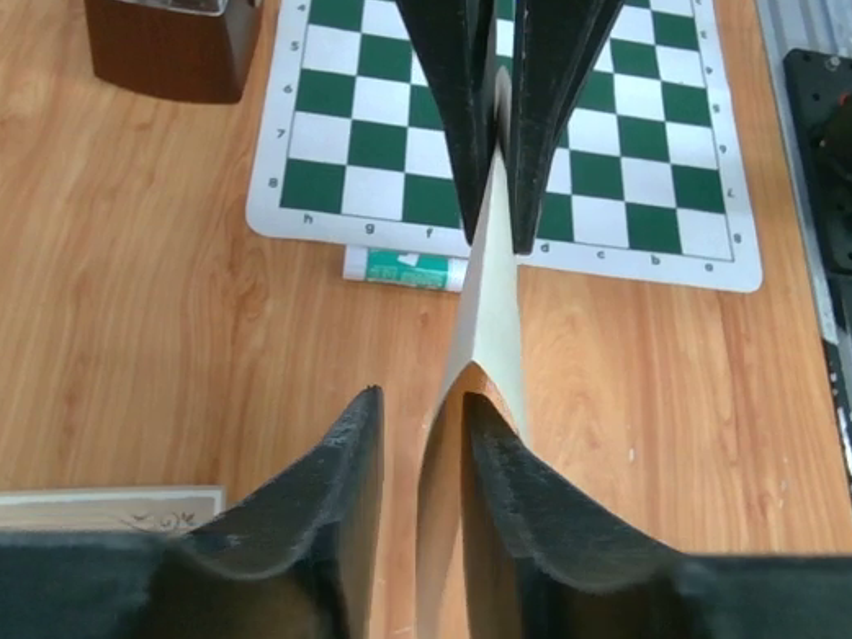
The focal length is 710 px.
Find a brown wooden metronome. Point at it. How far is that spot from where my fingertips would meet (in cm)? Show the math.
Where the fingertips would meet: at (421, 407), depth ≈ 14.9 cm
Brown wooden metronome: at (167, 8), depth ≈ 39.3 cm
Ahead = object depth − fingertip depth = 39.3 − 14.9 = 24.4 cm
Right of the fingertips ≈ -14.4 cm
Down from the fingertips ≈ -19.4 cm
Total distance = √(ahead² + right² + down²) = √(24.4² + (-14.4)² + (-19.4)²) = 34.3 cm
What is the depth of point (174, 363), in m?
0.379
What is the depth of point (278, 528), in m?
0.080
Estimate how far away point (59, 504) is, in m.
0.340
